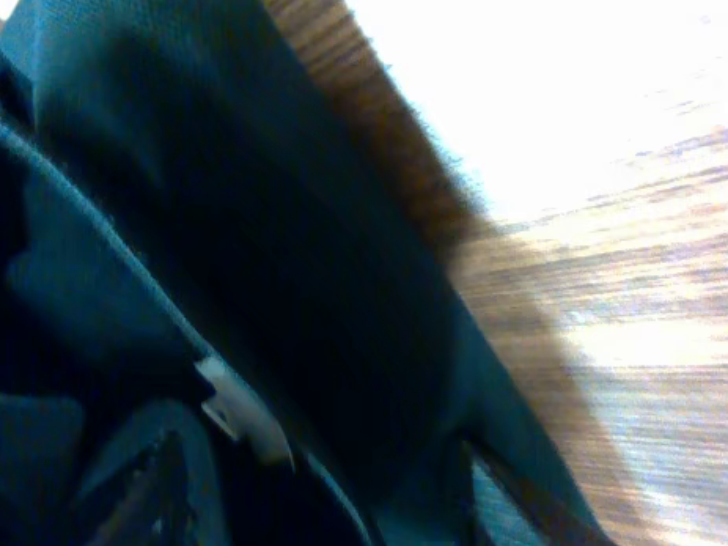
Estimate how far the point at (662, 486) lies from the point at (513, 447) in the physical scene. roughly 0.03 metres
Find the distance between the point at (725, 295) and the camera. roughly 0.07 metres
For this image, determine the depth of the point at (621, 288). roughly 0.08 metres
